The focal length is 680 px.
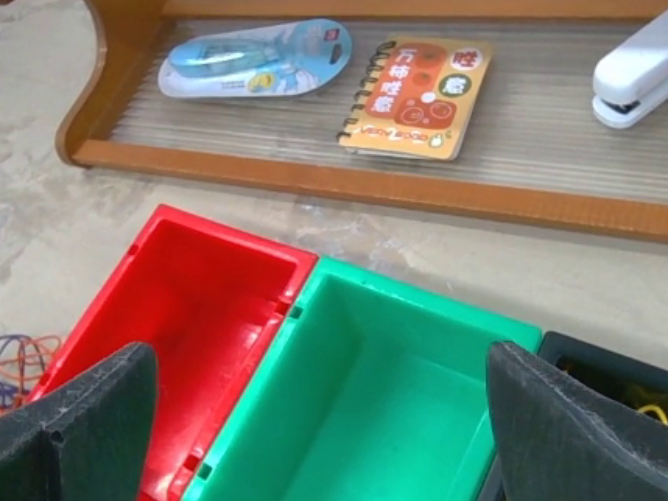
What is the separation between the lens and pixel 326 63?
52.3 centimetres

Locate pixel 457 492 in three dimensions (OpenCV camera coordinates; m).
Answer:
(0.051, 0.100, 0.275)

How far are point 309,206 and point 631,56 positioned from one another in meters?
0.223

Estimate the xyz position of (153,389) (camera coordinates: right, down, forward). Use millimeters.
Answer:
(-40, 31, 146)

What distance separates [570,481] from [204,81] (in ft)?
1.647

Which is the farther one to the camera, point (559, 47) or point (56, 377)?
point (559, 47)

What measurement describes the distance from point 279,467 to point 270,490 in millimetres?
13

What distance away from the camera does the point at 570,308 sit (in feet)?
1.260

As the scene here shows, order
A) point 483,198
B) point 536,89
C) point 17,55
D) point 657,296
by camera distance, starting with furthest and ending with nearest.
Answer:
point 17,55
point 536,89
point 483,198
point 657,296

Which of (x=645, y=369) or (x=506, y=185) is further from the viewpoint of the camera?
(x=506, y=185)

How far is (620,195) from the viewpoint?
40.3cm

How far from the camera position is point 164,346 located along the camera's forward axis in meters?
0.439

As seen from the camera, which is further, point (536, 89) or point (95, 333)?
point (536, 89)

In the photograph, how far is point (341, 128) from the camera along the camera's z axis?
0.499m

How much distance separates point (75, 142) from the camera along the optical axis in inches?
21.94

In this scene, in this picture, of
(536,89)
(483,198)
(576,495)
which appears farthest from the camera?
(536,89)

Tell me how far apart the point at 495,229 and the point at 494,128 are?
2.87 inches

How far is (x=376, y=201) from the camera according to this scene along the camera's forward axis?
44.5 centimetres

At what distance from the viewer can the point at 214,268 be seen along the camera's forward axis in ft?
1.418

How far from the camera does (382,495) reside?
0.358 meters

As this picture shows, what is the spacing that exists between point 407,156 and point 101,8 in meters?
0.298

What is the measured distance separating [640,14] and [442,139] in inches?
6.15

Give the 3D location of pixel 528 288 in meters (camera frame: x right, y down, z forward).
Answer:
(0.114, 0.023, 0.398)
